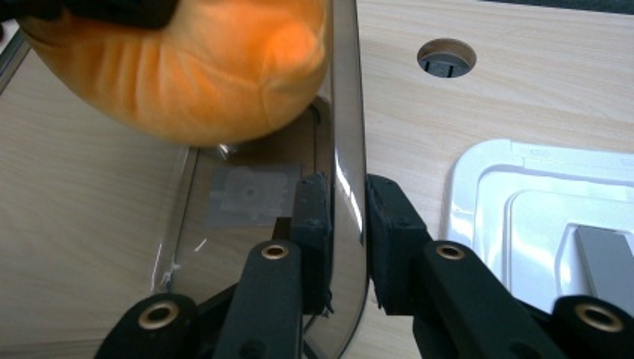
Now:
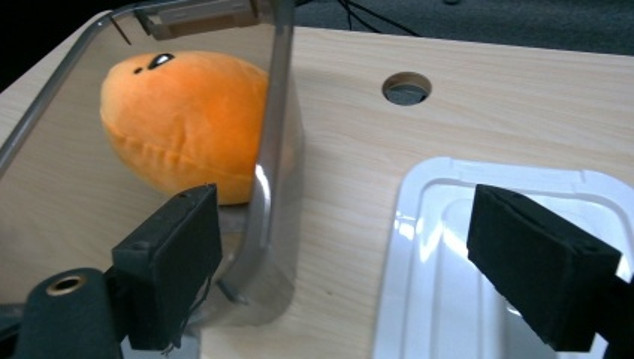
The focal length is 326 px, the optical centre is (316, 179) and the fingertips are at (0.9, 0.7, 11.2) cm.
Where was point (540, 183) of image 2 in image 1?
[618, 171]
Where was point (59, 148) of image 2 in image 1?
[34, 128]
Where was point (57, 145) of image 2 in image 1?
[31, 124]
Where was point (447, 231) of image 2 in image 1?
[513, 228]
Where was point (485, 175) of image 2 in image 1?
[551, 162]
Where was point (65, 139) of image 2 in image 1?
[41, 116]
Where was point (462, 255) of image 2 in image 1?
[535, 259]
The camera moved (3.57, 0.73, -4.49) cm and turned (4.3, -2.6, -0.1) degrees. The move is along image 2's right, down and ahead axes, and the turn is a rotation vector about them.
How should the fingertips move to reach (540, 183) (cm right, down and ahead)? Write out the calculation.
Match in image 1: (618, 171)
Lens distortion: small
Without the rotation = (618, 171) rotated by (-4.3, 2.6, 0.1) degrees = (647, 196)
Shift in x = 647 - 540 = 107 px
Pixels from centre = 647 - 316 = 331 px
Depth = (focal length * move right - pixels from centre * move ahead) / shift = (326 * 3.57 - 331 * (-4.49)) / 107 = (1163.82 - (-1486.19)) / 107 = 2650.01 / 107 = 24.8 cm
Right of the camera ~ 17.2 cm
Down from the camera ~ 0.3 cm
Offset = (right, down, depth) - fingertips = (17.2, 0.3, 24.8) - (0.9, 0.7, 11.2) = (16.3, -0.4, 13.6) cm
Would the fingertips close on that exact spot? no
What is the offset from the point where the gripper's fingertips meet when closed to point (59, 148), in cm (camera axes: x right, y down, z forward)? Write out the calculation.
Match in image 1: (34, 128)
Lens distortion: small
Without the rotation = (34, 128) rotated by (-4.3, 2.6, 0.1) degrees = (61, 154)
Shift in y = 154 - 148 = 6 px, too small to triangulate
Depth ~ 20.5 cm
Right of the camera ~ -16.4 cm
Down from the camera ~ -1.9 cm
Offset = (right, down, depth) - fingertips = (-16.4, -1.9, 20.5) - (0.9, 0.7, 11.2) = (-17.3, -2.6, 9.3) cm
Would the fingertips close on that exact spot? no
